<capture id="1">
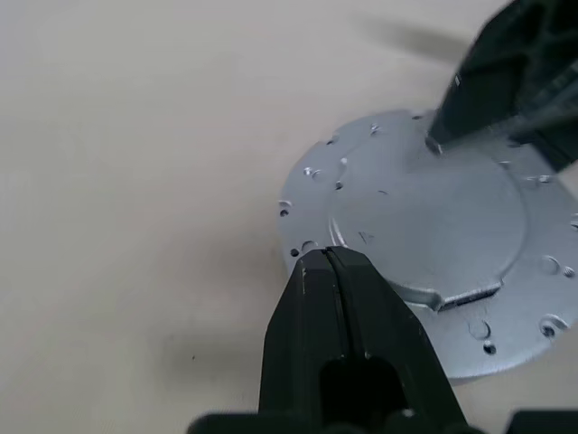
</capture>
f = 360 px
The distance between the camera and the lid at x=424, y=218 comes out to 4.5in.
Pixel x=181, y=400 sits 4.0in from the camera.
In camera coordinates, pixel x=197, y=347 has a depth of 4.3in.
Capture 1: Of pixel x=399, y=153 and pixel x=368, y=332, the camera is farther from pixel x=399, y=153.
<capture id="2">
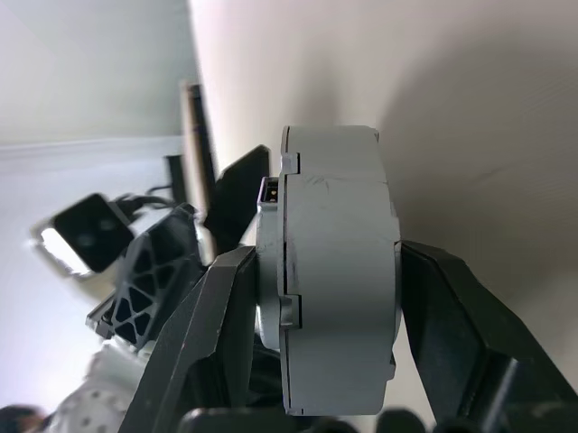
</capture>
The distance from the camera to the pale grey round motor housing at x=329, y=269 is 3.2in.
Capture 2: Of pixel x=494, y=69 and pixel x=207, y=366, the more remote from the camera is pixel x=494, y=69.
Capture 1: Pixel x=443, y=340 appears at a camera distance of 3.8in.
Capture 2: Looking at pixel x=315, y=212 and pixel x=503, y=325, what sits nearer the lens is pixel x=503, y=325.
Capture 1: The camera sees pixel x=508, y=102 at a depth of 4.2in.
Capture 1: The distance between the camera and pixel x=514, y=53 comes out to 3.8in.
